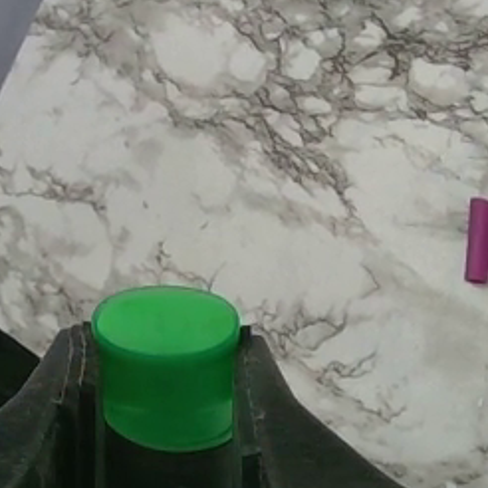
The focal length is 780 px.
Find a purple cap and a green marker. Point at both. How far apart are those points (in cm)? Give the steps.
Purple cap: pixel (483, 213), depth ≈ 38.0 cm
Green marker: pixel (165, 338), depth ≈ 13.3 cm
Difference in the image plane ≈ 14.8 cm
Depth difference = 38.0 - 13.3 = 24.7 cm
Distance = sqrt(difference in the image plane^2 + depth difference^2) = sqrt(14.8^2 + 24.7^2) = 28.8 cm
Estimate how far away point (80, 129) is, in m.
0.599
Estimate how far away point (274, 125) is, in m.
0.486
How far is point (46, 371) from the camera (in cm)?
11.9
